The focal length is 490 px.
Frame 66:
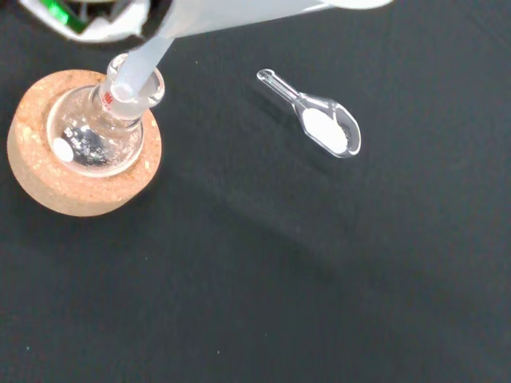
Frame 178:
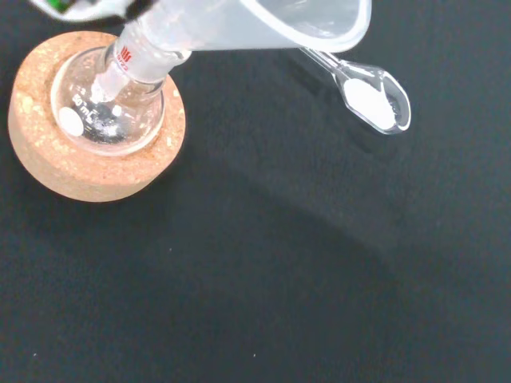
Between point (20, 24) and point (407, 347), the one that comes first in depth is point (20, 24).
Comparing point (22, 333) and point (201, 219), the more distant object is point (201, 219).
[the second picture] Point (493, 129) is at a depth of 44.5cm.
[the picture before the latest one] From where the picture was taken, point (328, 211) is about 39.3cm away.
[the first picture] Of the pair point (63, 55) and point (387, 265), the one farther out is point (387, 265).
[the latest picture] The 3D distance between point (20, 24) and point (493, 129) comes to 38.8cm.
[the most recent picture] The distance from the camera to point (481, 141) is 43.1cm.
